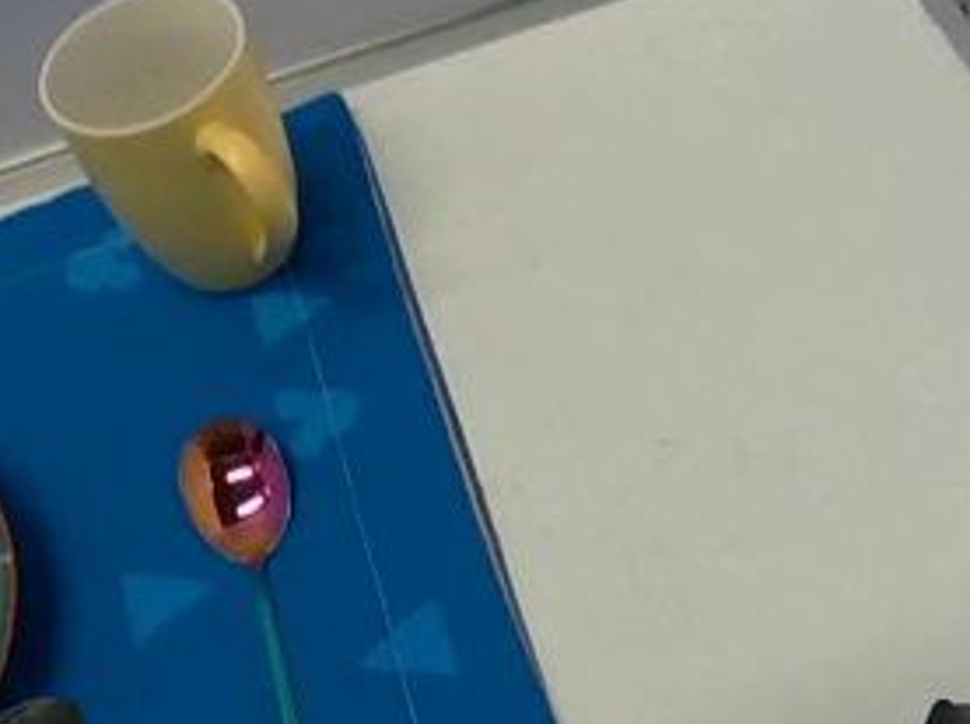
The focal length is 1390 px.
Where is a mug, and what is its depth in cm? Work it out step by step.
Position in the image: (173, 131)
Edge pixels: (109, 2), (268, 274)
Size in the image = √((268 − 109)² + (274 − 2)²) = 315 px
Physical size ≈ 11.7 cm
Distance = focal length × physical size / size in the image = 1390 × 11.7 / 315 = 51.6 cm
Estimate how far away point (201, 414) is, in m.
0.540
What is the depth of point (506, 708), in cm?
45.3
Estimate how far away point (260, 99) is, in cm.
51.2
